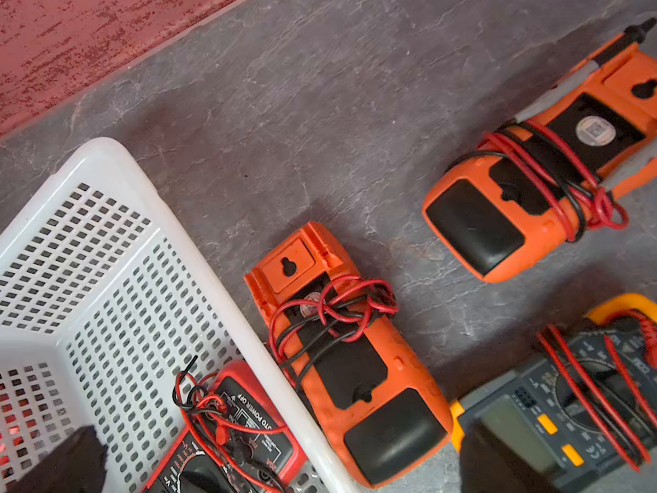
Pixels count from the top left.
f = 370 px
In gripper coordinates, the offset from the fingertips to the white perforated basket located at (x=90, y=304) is 203 millimeters to the left, 148 millimeters down and 262 millimeters forward.
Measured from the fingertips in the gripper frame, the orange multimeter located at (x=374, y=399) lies 62 millimeters to the right, 101 millimeters down and 104 millimeters forward.
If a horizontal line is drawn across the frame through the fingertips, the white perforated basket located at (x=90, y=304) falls above it.
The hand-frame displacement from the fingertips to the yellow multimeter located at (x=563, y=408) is 167 millimeters to the right, 91 millimeters down and 90 millimeters forward.
